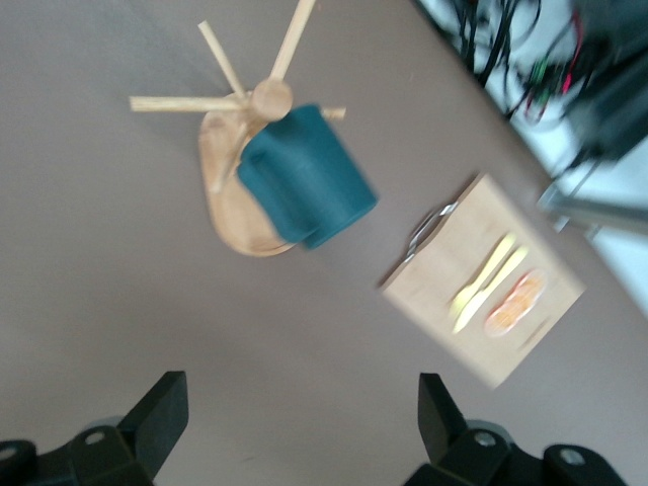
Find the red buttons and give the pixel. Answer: Red buttons not found.
What's the 3D distance the surface at (x=279, y=335) to the surface at (x=36, y=63)? Answer: 0.455 m.
Point to the mug tree. Answer: (x=239, y=209)
Camera-to-surface at (x=71, y=63) range? Answer: 0.444 m.
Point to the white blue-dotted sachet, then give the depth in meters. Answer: Not in view.
